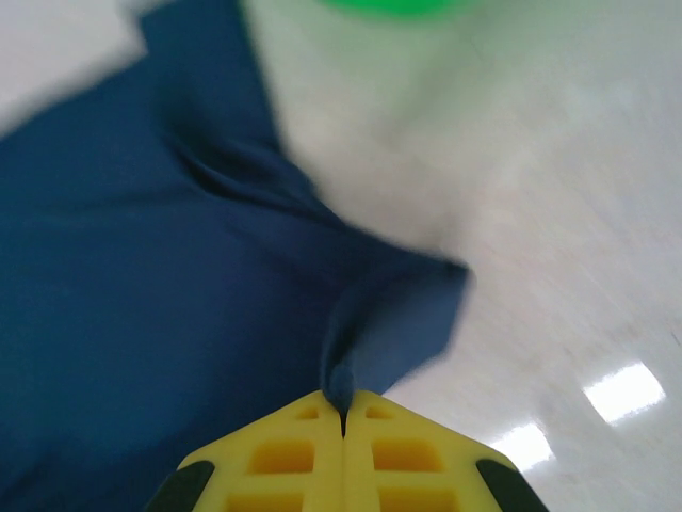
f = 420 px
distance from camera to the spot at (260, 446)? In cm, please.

7.0 centimetres

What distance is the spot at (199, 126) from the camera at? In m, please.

0.269 metres

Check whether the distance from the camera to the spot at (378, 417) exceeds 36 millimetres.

yes

